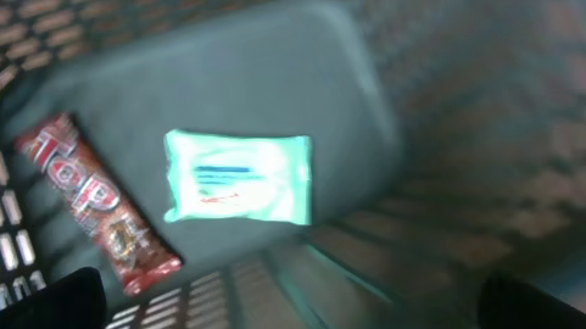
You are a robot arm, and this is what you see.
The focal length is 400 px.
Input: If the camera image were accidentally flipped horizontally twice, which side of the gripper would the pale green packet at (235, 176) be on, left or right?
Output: Left.
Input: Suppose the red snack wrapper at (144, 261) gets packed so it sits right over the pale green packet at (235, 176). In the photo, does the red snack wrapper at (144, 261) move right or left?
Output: Right.
